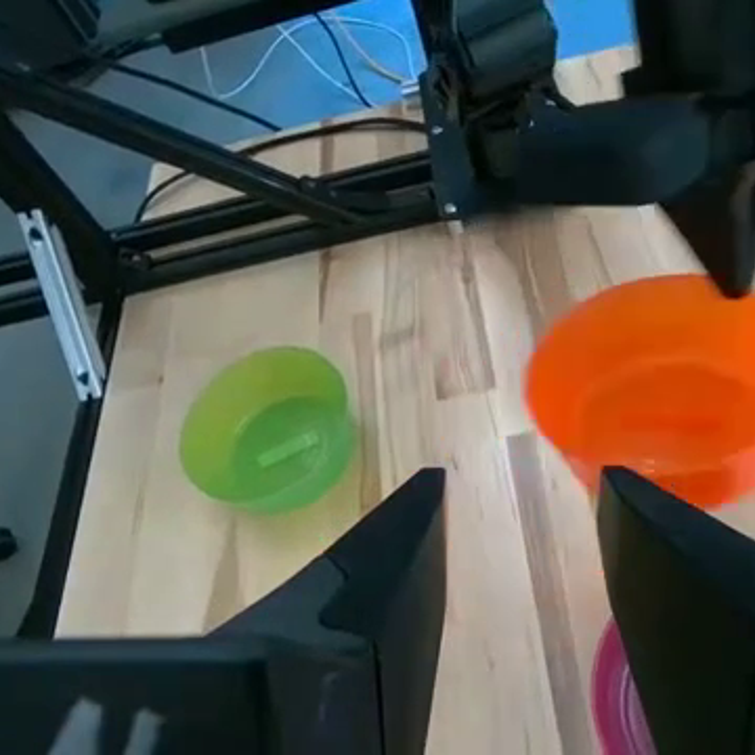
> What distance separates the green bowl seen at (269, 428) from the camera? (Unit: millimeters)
496 mm
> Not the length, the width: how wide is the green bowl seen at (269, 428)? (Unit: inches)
4.5 in
